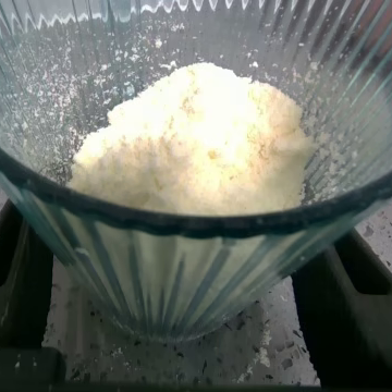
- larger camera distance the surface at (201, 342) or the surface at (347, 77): The surface at (201, 342).
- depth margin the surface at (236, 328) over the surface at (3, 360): 8.0 centimeters.
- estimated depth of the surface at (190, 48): 12.1 centimeters.
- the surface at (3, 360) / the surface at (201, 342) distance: 8.7 centimeters.
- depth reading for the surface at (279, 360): 13.2 centimeters.
